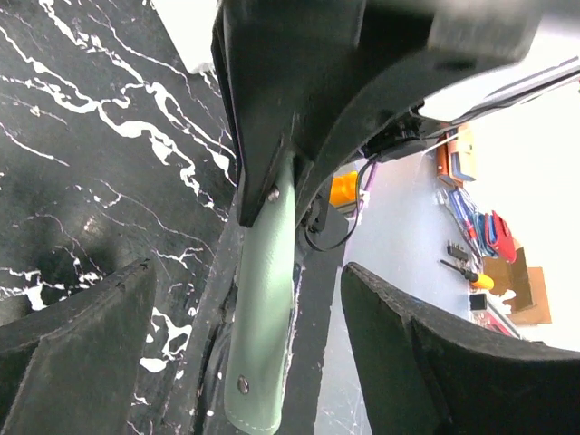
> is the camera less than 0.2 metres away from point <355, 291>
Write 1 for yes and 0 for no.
1
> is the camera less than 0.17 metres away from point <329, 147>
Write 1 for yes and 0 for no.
1
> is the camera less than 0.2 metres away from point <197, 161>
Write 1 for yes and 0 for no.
0
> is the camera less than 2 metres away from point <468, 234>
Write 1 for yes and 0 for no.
1
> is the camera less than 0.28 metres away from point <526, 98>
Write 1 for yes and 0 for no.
0
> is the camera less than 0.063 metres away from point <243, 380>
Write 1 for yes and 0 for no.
0
